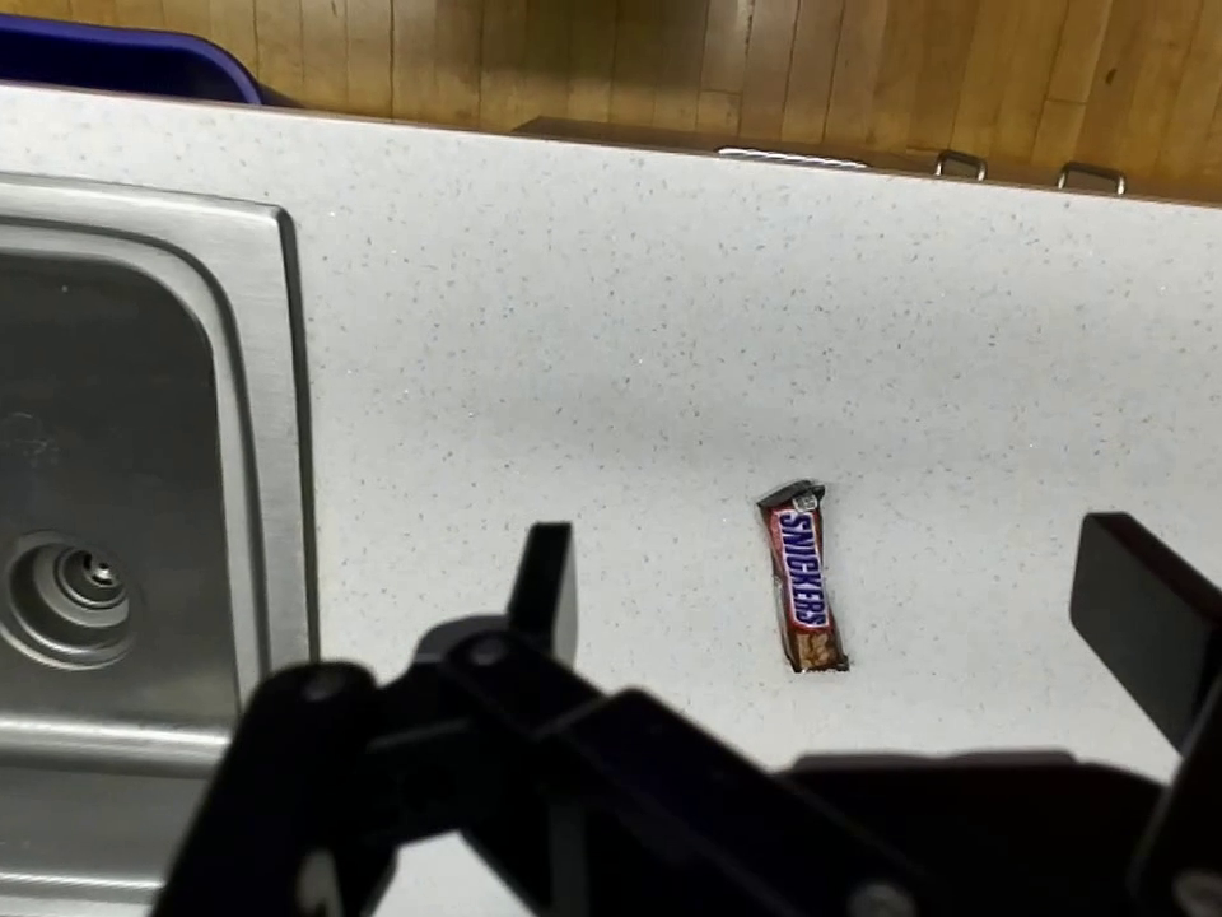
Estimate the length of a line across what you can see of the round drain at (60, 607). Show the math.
Physical size: about 9.2 cm
Opposite edges: (39, 659), (86, 547)
Size in pixels = sqrt((86 - 39)^2 + (659 - 547)^2) = 121 px
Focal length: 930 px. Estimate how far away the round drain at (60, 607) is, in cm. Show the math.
Distance from the camera = focal length * physical size / size in pixels = 930 * 9.2 / 121 = 70.7 cm
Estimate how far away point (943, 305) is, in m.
0.48
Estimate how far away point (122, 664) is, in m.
0.70
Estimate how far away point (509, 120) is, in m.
1.26
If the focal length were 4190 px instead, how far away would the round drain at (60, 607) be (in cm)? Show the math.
Distance from the camera = focal length * physical size / size in pixels = 4190 * 9.2 / 121 = 318.6 cm
